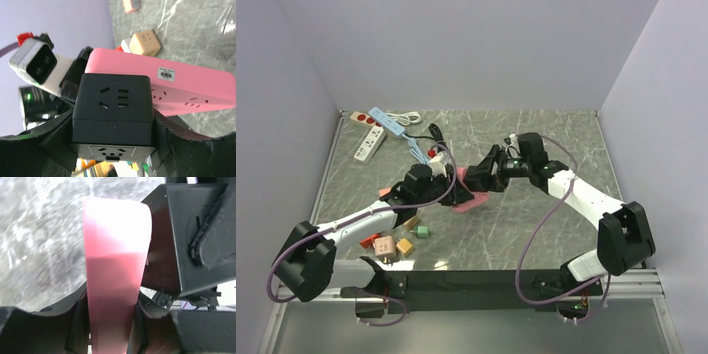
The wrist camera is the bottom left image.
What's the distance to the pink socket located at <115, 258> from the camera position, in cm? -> 6.7 centimetres
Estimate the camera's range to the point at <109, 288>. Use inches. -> 3.0 inches
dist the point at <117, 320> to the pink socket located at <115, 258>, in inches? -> 1.8 inches
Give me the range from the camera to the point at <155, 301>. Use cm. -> 44.4 centimetres
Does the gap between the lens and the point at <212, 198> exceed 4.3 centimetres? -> Yes
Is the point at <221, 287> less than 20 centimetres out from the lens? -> No
